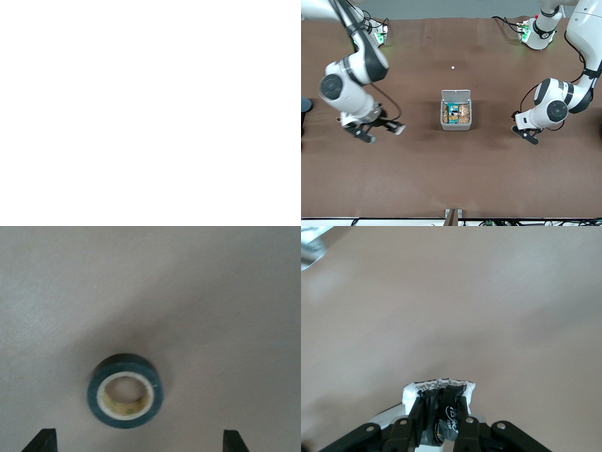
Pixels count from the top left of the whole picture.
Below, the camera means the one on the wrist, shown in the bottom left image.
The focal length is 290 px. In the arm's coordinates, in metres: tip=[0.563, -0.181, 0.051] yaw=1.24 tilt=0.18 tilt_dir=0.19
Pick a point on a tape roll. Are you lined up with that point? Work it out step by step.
Tape roll: at (125, 401)
Where the gripper would land: (138, 414)
Offset right in the image ≈ -0.010 m
Offset up in the image ≈ 0.003 m
Image right, in the arm's axes = (cos(yaw), sin(yaw)) = (cos(1.24), sin(1.24)) = (0.325, 0.946)
Image up, in the arm's axes = (-sin(yaw), cos(yaw)) = (-0.946, 0.325)
Move = offset right * image right + offset up * image up = -0.010 * (0.325, 0.946) + 0.003 * (-0.946, 0.325) = (-0.006, -0.008) m
New position = tip + move = (0.563, -0.181) + (-0.006, -0.008) = (0.557, -0.189) m
Length of the move = sqrt((-0.006)^2 + (-0.008)^2) = 0.010 m
Lined up (within 0.02 m)? 0.010 < 0.02, so yes
